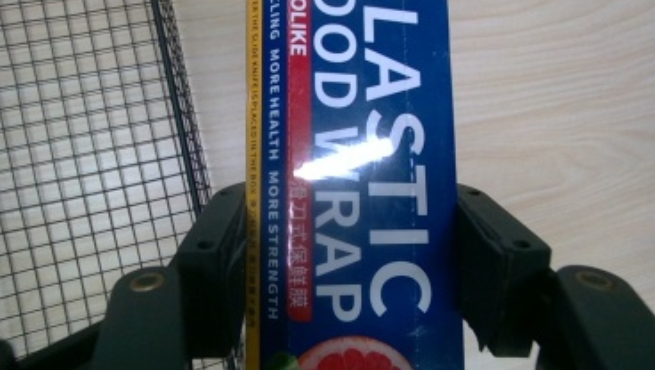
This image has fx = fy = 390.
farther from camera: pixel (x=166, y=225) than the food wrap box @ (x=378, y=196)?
yes

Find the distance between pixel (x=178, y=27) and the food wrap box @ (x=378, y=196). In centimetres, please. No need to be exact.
23 cm

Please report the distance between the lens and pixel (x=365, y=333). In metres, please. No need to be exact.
0.08 m

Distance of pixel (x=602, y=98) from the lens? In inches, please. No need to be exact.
12 in

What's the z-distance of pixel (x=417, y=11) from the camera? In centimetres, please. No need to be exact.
10 cm

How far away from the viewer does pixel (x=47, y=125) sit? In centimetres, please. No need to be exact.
24 cm

